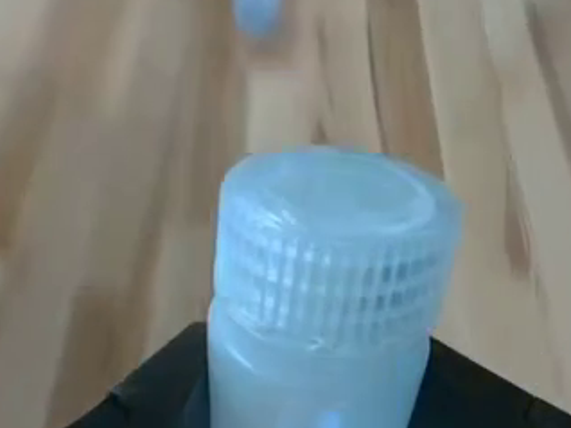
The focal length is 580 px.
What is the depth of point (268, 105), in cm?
40.3
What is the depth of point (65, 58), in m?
0.419
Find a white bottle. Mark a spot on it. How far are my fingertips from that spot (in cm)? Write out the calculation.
Where the fingertips would meet: pixel (310, 353), depth: about 11.0 cm
White bottle: pixel (338, 220), depth: about 7.5 cm
Forward = object depth - fingertip depth = 7.5 - 11.0 = -3.5 cm
Right of the fingertips: about 0.0 cm
Down from the fingertips: about -2.3 cm
Straight-line distance = sqrt(forward^2 + right^2 + down^2) = sqrt((-3.5)^2 + 0.0^2 + (-2.3)^2) = 4.2 cm
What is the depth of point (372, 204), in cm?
7.8
